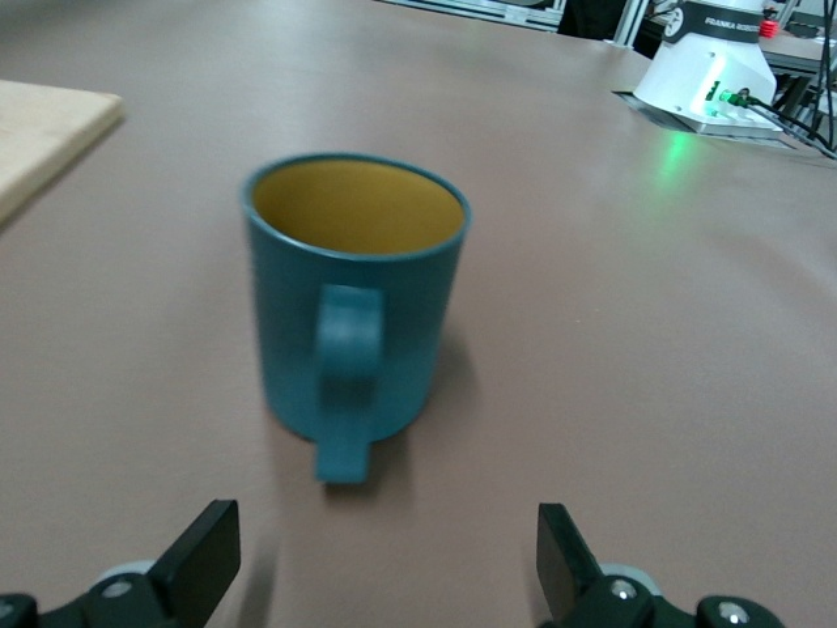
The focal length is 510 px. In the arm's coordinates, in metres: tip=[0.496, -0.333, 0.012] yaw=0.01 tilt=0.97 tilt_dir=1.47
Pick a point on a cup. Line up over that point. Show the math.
Cup: pixel (355, 301)
Going straight down, the gripper lands at: (385, 542)
Gap right in the image ≈ -0.018 m
Gap up in the image ≈ 0.034 m
Image right, in the arm's axes = (cos(yaw), sin(yaw)) = (cos(0.01), sin(0.01)) = (1.000, 0.010)
Image up, in the arm's axes = (-sin(yaw), cos(yaw)) = (-0.010, 1.000)
Move = gap right · image right + gap up · image up = -0.018 · (1.000, 0.010) + 0.034 · (-0.010, 1.000) = (-0.018, 0.034) m
Target = tip + move = (0.496, -0.333) + (-0.018, 0.034) = (0.478, -0.299) m
Length of the move = √((-0.018)² + 0.034²) = 0.038 m
Lined up already (within 0.02 m)? 0.038 ≥ 0.02, so no
